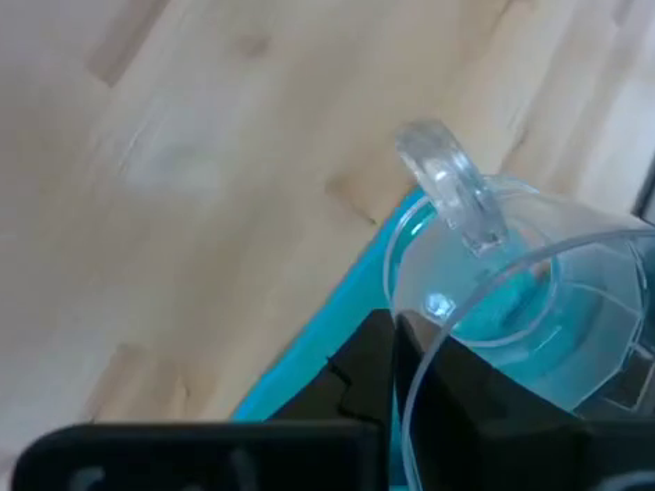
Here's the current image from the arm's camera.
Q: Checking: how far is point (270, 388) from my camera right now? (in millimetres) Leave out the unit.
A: 203
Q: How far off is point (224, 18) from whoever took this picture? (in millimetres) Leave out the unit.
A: 172
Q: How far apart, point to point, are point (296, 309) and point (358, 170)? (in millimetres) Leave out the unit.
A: 70
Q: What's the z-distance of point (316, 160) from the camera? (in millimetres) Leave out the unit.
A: 198
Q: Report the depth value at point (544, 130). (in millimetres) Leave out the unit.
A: 266
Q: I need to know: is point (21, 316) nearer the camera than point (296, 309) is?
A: Yes.
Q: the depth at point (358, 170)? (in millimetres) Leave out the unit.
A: 209
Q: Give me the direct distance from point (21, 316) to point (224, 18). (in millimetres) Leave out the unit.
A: 128
